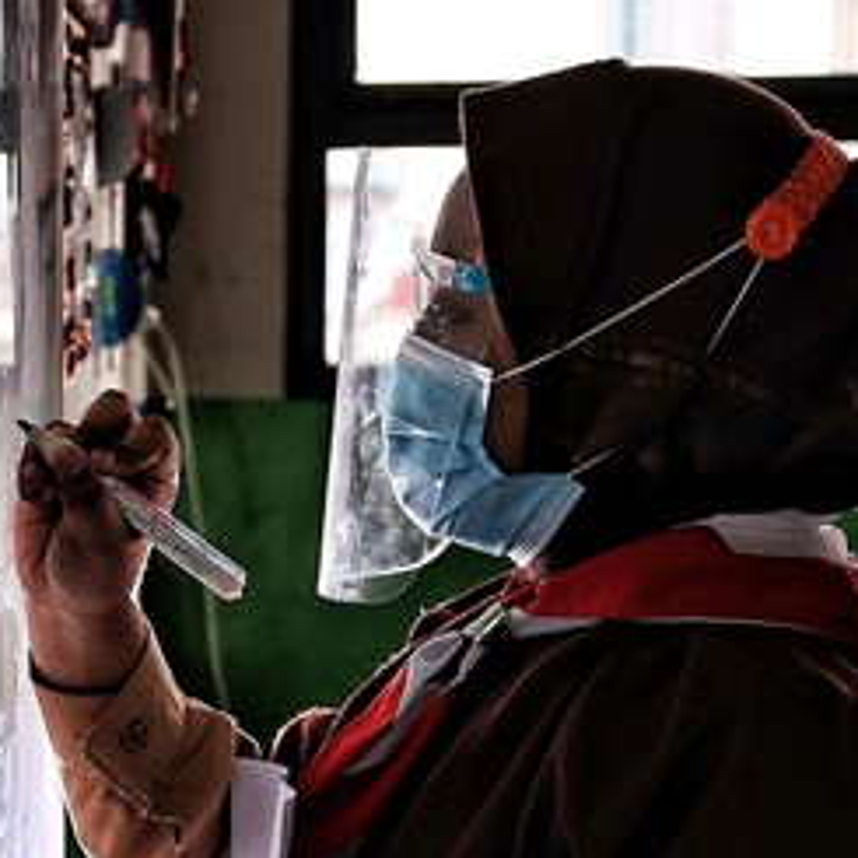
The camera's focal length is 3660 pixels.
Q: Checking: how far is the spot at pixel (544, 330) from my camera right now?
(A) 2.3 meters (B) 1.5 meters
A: (B)
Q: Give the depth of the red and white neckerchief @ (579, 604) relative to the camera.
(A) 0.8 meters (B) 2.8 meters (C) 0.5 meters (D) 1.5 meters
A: (D)
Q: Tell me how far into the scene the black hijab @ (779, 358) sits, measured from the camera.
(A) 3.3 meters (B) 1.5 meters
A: (B)
